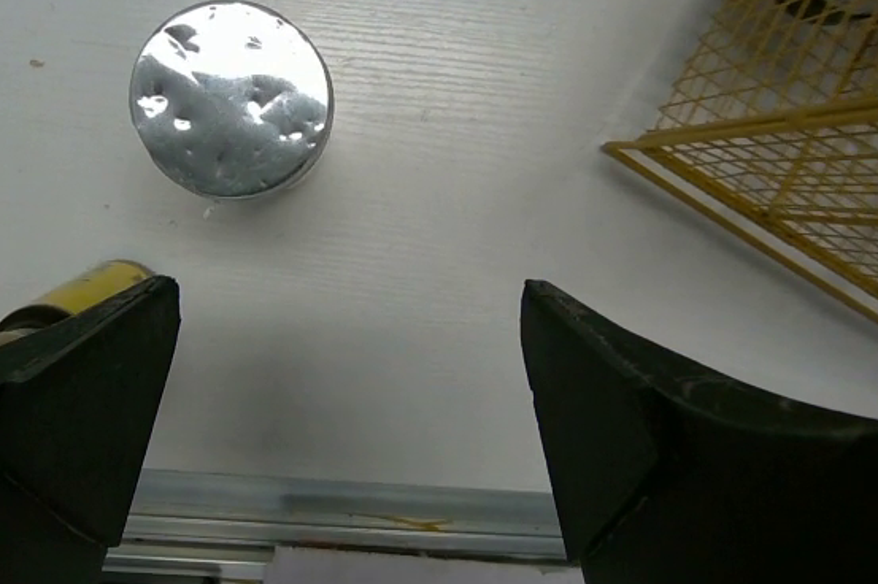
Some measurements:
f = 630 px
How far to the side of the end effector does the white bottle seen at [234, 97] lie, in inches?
Left 1.3 inches
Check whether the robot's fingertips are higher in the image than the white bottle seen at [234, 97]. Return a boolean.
False
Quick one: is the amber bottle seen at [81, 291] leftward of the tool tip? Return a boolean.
True
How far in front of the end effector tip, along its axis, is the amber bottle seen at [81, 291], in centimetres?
Around 5.1 centimetres
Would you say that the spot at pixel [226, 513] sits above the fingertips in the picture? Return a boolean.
False
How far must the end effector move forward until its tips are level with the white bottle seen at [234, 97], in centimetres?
Around 5.6 centimetres
